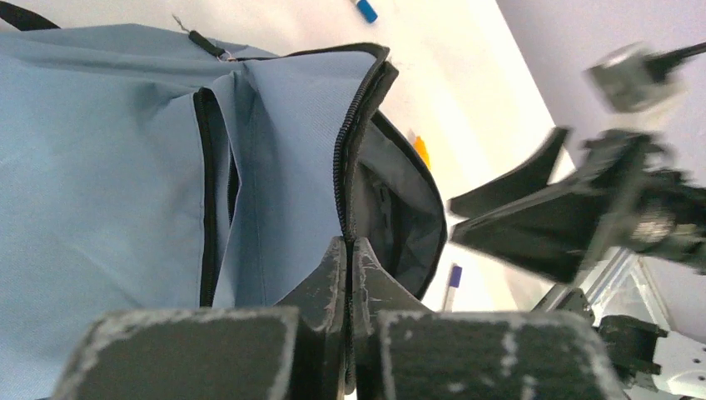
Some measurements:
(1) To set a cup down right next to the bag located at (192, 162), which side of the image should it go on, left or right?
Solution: left
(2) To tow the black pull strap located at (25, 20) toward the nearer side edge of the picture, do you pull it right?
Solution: no
